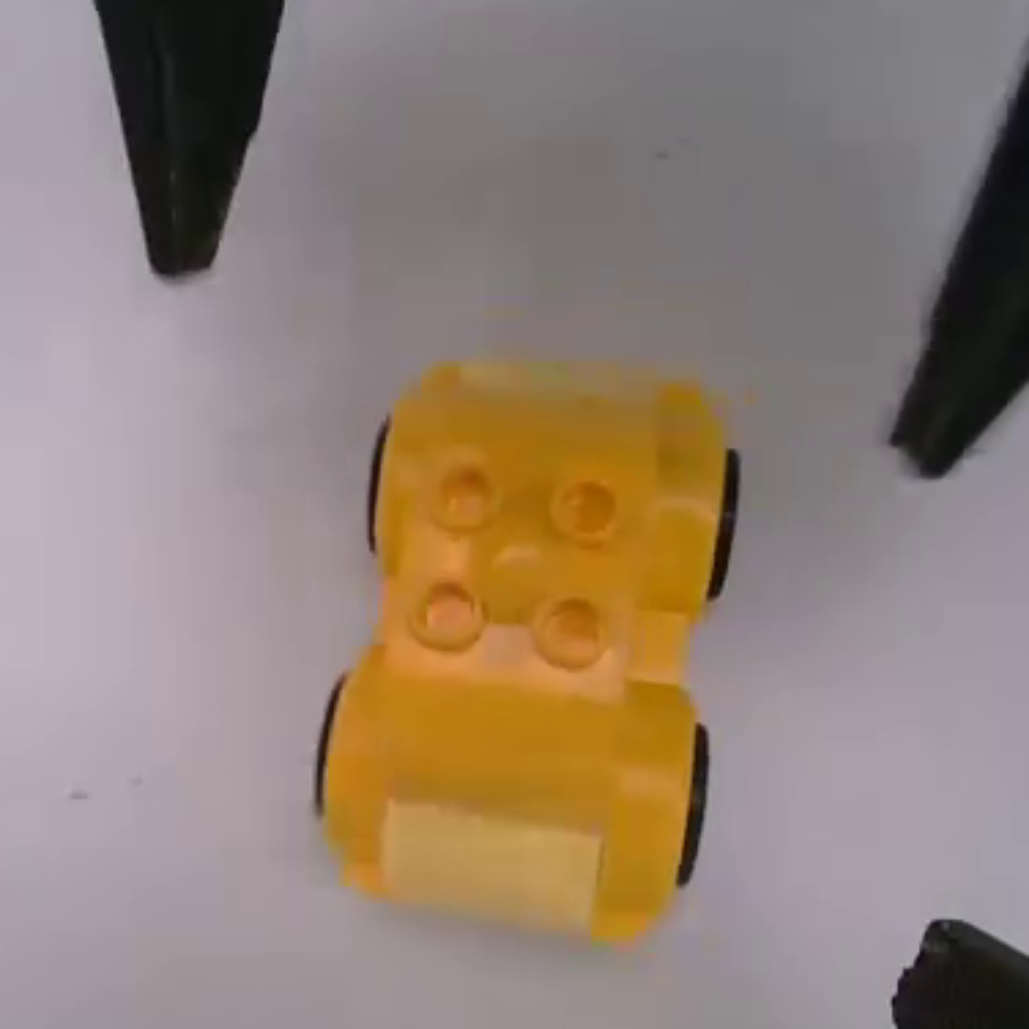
Any idea how wide the yellow toy car is? Roughly is fine. approx. 2 in
Can u tell how long the yellow toy car is
Roughly is fine. approx. 3 in
What's the z-distance of the yellow toy car from the camera? Roughly is fine. approx. 6 in
